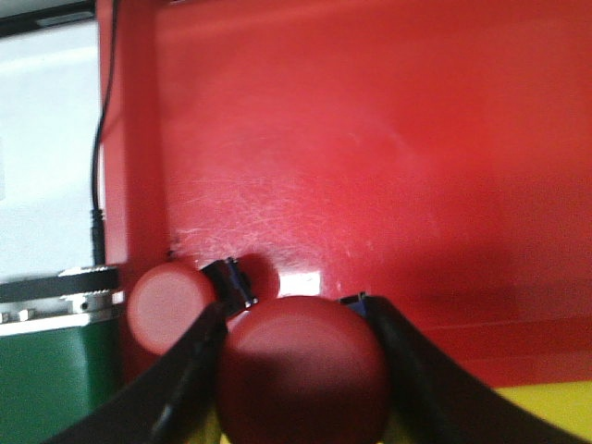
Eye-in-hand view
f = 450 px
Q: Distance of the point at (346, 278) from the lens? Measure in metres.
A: 0.26 m
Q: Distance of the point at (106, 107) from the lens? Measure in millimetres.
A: 259 mm
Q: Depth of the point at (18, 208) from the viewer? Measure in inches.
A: 12 in
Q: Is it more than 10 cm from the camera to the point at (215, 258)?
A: yes
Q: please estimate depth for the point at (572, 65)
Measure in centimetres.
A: 26 cm
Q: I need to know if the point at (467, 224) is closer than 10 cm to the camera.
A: no
